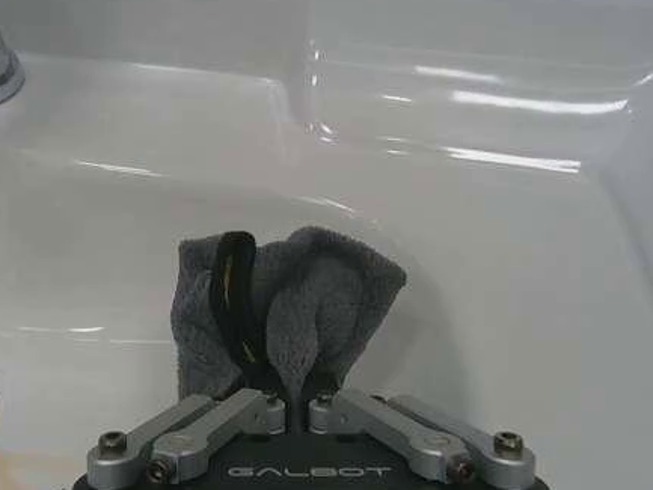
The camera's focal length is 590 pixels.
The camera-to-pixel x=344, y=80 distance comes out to 31cm.
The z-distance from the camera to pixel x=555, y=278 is 27cm.
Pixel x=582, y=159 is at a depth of 33cm.
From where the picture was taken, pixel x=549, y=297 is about 25cm away.
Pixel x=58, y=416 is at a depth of 31cm.
